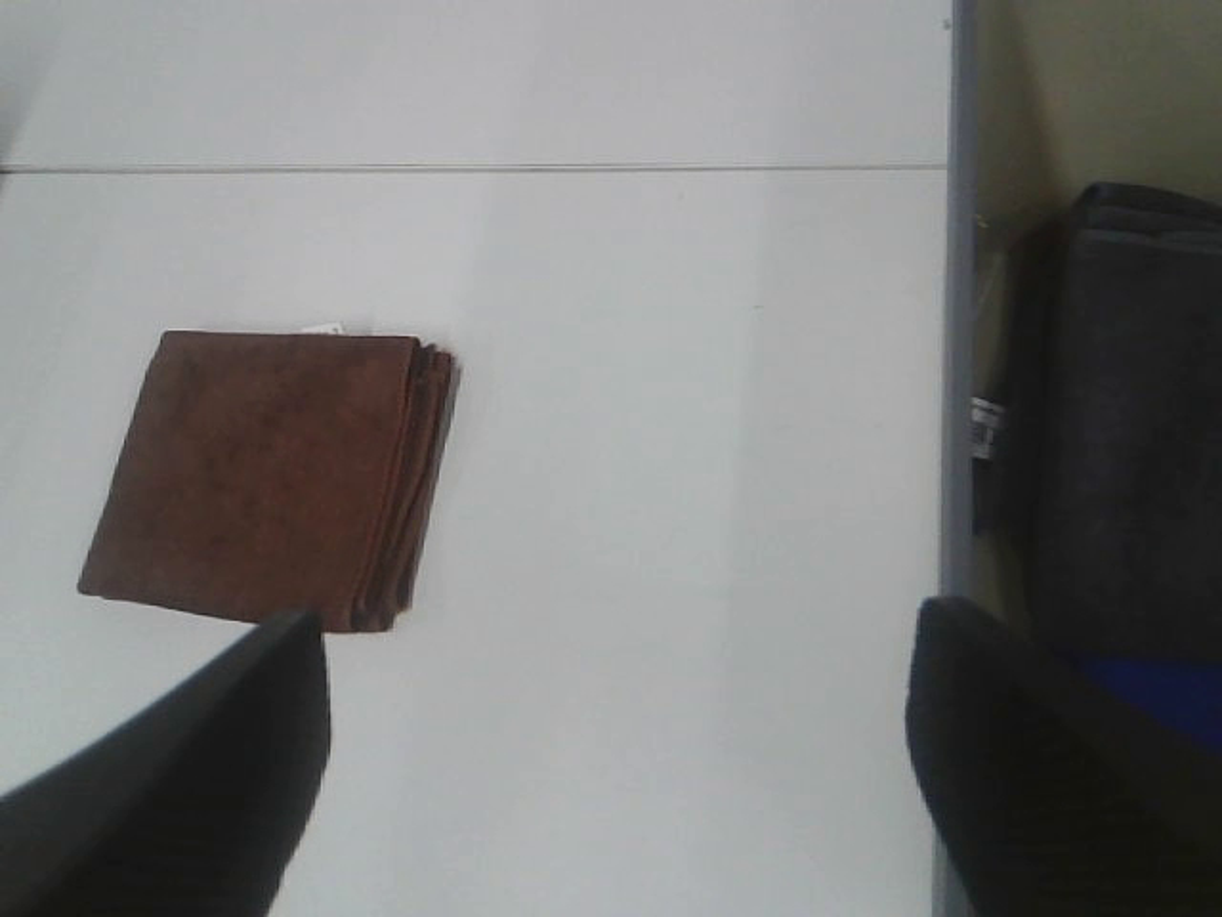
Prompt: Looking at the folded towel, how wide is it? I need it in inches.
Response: Roughly 6.8 in.

